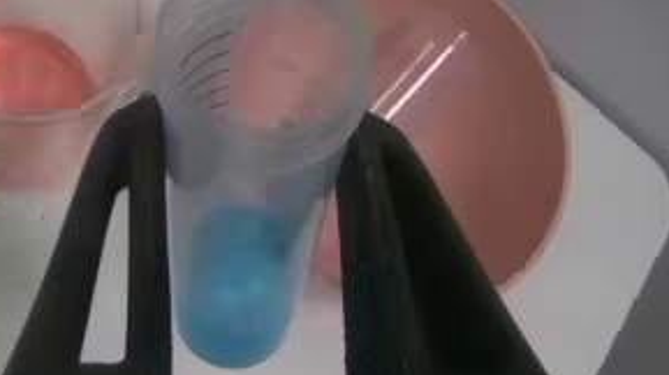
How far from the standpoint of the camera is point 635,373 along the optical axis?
39.3cm

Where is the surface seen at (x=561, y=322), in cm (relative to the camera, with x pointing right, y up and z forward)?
(10.8, -6.6, 39.8)

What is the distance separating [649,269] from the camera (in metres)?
0.433

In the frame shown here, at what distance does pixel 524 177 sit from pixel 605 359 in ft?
0.410

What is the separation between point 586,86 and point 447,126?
0.110 meters

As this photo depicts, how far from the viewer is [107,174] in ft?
0.358

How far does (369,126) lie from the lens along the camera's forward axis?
0.121m

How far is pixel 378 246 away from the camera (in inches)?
3.97

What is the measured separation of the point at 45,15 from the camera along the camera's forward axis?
1.044ft

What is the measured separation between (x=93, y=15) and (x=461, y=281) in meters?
0.271

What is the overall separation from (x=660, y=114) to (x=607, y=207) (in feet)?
0.176

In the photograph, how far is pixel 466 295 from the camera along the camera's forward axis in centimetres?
9.4

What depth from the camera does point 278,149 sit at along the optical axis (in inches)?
4.37

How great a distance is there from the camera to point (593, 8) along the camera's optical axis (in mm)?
388

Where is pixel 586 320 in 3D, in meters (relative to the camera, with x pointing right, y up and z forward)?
(0.122, -0.066, 0.405)

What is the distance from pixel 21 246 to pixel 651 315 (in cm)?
31.0

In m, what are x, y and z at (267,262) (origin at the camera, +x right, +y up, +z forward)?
(-0.013, -0.013, 0.136)
